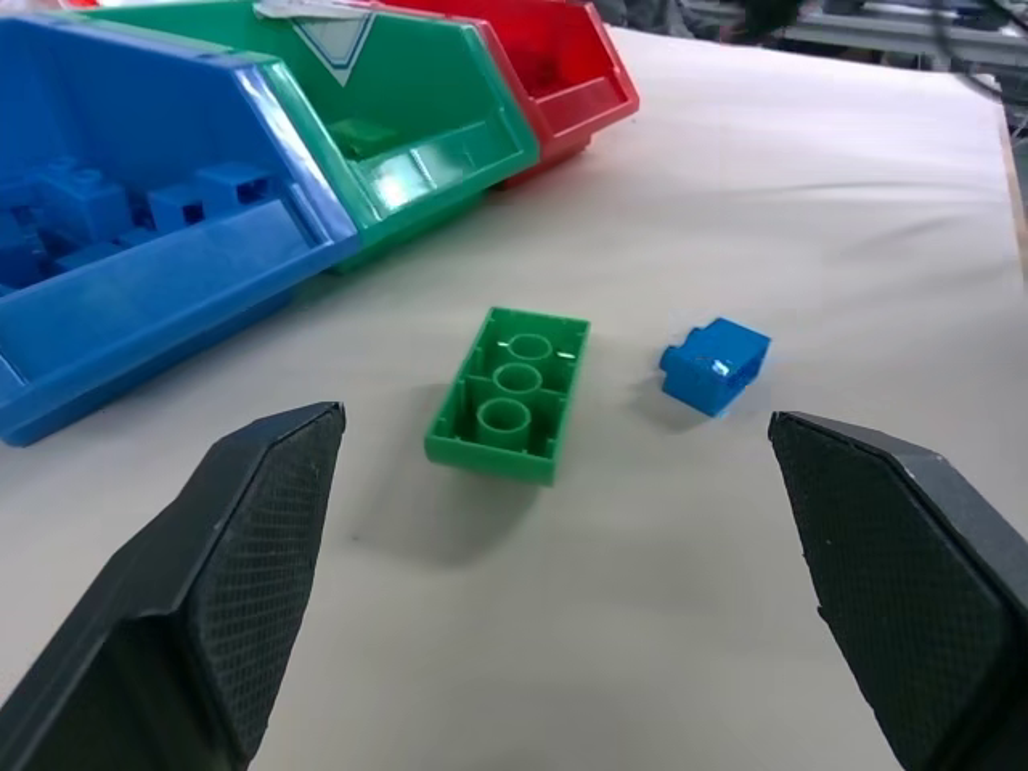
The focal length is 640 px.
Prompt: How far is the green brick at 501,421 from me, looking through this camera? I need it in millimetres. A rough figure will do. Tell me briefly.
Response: It's 159 millimeters away.

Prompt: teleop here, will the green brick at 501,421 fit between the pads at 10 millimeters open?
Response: no

